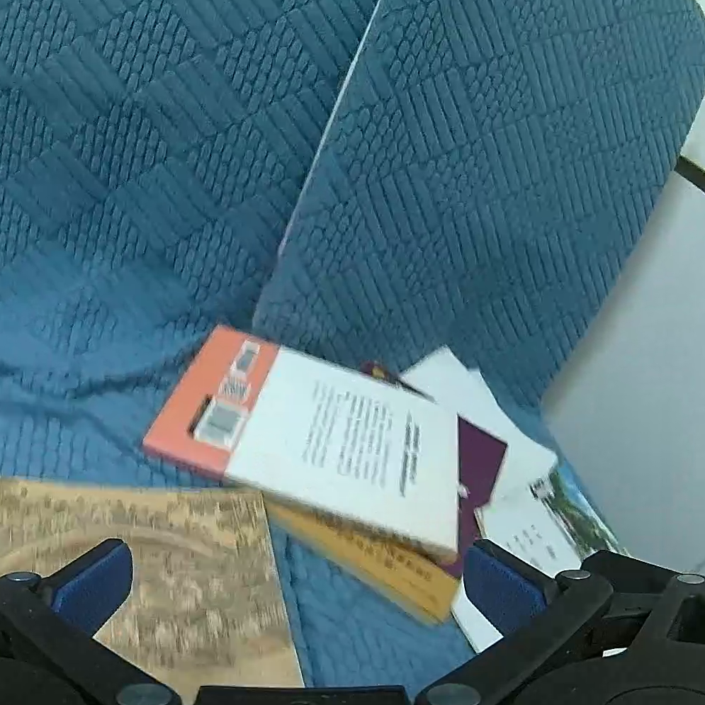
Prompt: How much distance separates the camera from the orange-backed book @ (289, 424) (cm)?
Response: approx. 37.8 cm

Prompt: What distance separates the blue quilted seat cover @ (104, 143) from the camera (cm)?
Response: approx. 35.5 cm

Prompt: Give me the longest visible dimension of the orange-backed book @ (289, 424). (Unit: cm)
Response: approx. 21.6 cm

